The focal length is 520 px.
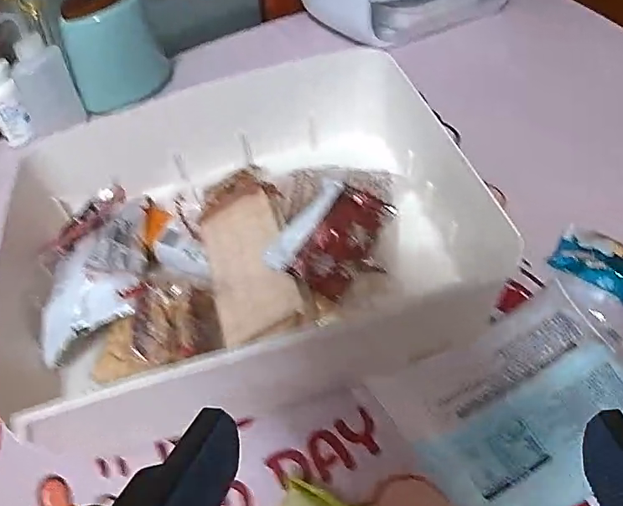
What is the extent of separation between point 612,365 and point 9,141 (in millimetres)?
636

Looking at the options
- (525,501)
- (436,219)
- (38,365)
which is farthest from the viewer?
(436,219)

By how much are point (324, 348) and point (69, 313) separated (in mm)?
175

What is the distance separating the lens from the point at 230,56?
0.587 metres

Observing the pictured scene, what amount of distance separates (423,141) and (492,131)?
128 millimetres

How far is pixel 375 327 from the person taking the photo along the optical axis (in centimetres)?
24.6

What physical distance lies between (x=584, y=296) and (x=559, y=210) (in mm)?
84

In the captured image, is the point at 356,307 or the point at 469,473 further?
the point at 356,307

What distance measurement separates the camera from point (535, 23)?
580 millimetres

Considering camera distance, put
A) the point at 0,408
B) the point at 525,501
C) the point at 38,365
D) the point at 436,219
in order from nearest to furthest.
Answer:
the point at 525,501 → the point at 0,408 → the point at 38,365 → the point at 436,219

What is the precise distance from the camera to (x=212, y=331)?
0.299m

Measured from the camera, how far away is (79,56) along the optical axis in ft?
1.584

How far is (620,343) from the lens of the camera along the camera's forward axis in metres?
0.293

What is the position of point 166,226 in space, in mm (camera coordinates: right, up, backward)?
(-111, 20, -382)

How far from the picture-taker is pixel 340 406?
298 millimetres

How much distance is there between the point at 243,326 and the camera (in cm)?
29.2

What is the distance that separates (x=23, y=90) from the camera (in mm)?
463

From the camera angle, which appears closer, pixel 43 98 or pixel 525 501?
pixel 525 501

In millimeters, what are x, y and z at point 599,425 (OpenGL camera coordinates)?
(60, -37, -93)

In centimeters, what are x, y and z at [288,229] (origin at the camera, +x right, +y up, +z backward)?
(-1.4, 1.4, -31.3)

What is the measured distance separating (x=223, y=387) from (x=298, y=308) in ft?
0.200

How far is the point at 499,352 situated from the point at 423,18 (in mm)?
417

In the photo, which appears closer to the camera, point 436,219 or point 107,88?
point 436,219
